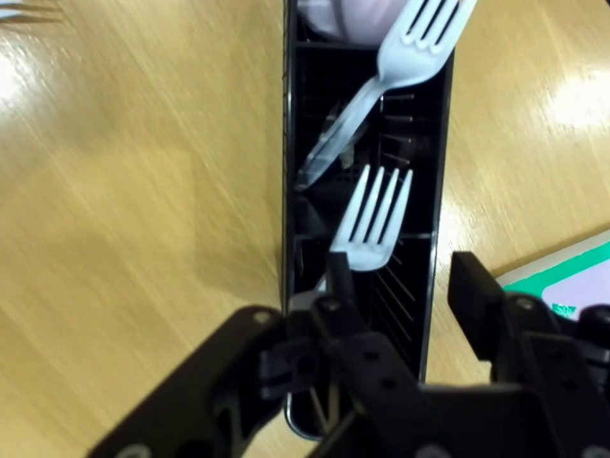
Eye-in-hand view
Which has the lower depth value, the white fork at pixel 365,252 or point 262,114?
white fork at pixel 365,252
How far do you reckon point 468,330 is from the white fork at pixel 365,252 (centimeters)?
4.6
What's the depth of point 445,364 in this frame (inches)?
12.9
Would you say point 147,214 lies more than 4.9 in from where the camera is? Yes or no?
yes
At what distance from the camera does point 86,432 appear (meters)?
0.303
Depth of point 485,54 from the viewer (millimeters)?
279
